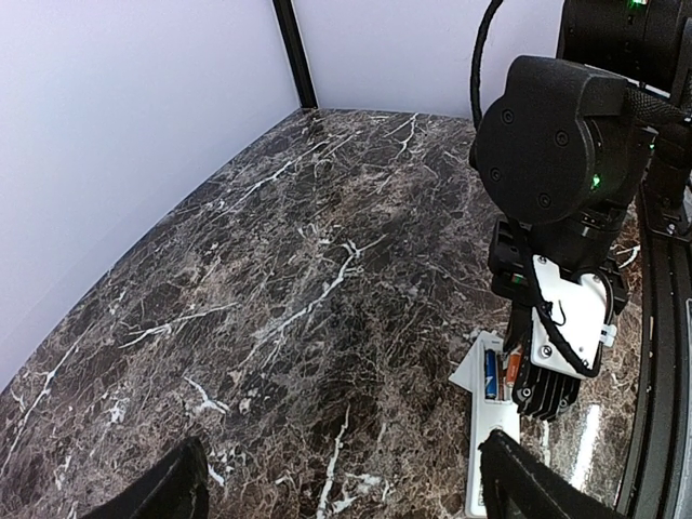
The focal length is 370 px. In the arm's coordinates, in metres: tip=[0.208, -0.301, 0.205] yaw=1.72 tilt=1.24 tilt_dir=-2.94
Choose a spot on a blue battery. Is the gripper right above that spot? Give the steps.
Blue battery: pixel (491, 362)
Where the gripper would land: below the image
Gap right in the image ≈ 0.093 m
Gap up in the image ≈ 0.115 m
Image right, in the arm's axes = (cos(yaw), sin(yaw)) = (cos(1.72), sin(1.72)) = (-0.149, 0.989)
Image up, in the arm's axes = (-sin(yaw), cos(yaw)) = (-0.989, -0.149)
Move = gap right * image right + gap up * image up = 0.093 * (-0.149, 0.989) + 0.115 * (-0.989, -0.149) = (-0.128, 0.075) m
Goal = tip + move = (0.208, -0.301) + (-0.128, 0.075) = (0.080, -0.226) m
Length of the move = sqrt((-0.128)^2 + 0.075^2) = 0.148 m
Lined up (within 0.02 m)? 0.148 >= 0.02, so no
